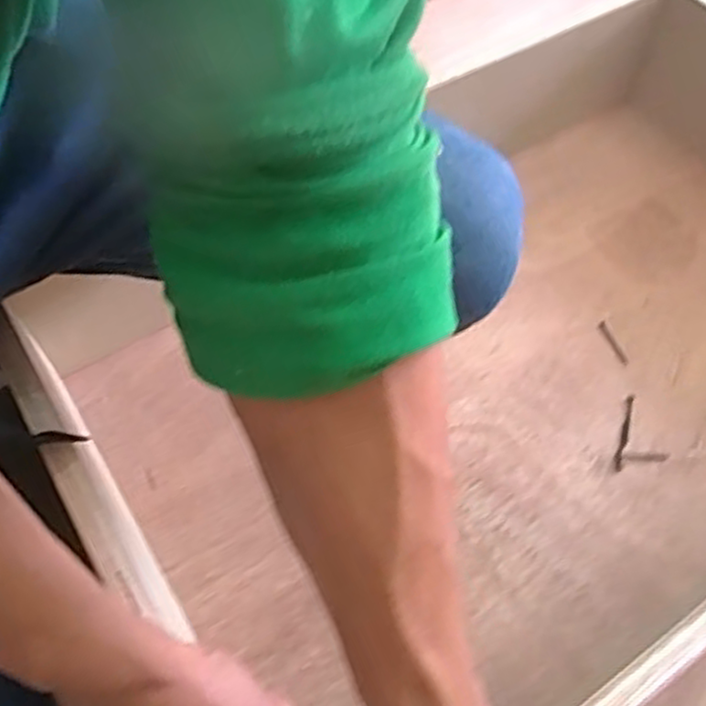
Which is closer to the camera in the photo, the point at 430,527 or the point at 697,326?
the point at 430,527

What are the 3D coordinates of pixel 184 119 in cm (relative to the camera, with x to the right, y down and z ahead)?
(-4.7, -6.5, 20.4)

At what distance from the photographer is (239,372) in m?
0.255

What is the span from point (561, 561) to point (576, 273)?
0.977ft

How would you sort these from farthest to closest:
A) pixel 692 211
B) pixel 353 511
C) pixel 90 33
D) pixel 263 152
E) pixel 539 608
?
1. pixel 692 211
2. pixel 539 608
3. pixel 90 33
4. pixel 353 511
5. pixel 263 152

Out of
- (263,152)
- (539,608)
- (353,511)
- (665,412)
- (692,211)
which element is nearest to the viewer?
(263,152)

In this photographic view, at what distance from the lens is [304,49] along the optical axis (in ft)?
0.632

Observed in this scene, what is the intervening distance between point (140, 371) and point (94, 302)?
2.98 inches

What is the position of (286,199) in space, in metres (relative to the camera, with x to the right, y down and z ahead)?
(-0.019, -0.045, 0.214)

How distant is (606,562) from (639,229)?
362 millimetres

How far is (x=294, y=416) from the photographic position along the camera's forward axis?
25.3cm

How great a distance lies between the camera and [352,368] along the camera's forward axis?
0.762 ft

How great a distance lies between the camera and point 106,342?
677 millimetres

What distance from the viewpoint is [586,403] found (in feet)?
2.139

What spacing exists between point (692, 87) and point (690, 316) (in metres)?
0.264

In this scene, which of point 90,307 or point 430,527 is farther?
point 90,307

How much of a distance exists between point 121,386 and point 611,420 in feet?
1.433

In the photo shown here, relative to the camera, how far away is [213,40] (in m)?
0.191

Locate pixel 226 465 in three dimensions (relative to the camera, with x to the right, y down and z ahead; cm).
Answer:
(-10.6, 9.4, 62.1)

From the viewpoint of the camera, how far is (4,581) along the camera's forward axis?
29.9 centimetres

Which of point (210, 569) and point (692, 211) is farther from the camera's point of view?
point (692, 211)

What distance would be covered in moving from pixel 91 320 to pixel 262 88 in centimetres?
52.4

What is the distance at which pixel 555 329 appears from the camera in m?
0.695
